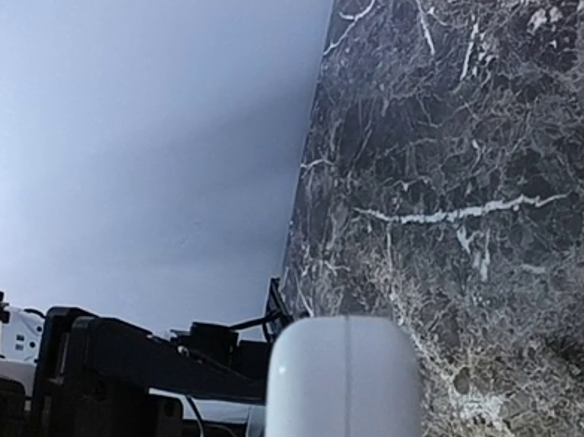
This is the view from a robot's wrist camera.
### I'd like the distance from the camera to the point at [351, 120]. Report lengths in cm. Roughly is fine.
Roughly 53 cm.

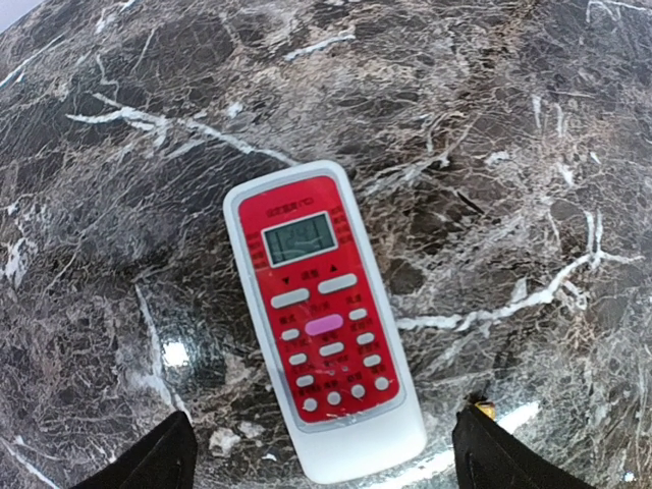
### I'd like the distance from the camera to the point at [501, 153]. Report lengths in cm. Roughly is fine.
Roughly 16 cm.

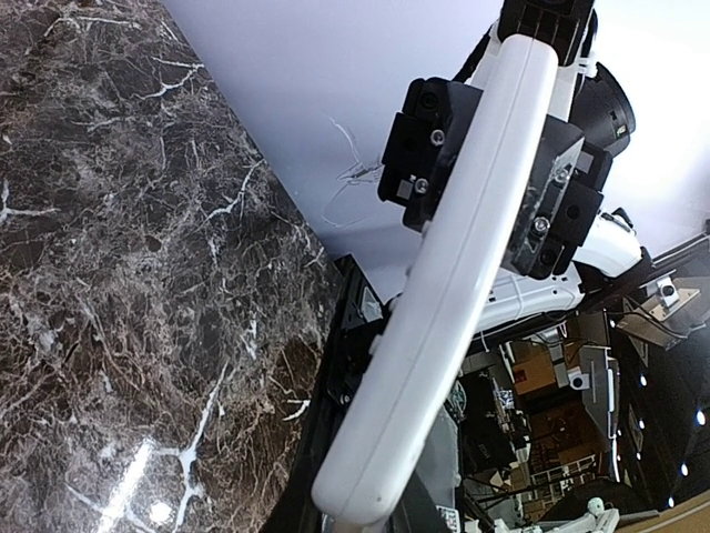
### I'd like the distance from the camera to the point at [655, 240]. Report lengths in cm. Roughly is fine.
Roughly 59 cm.

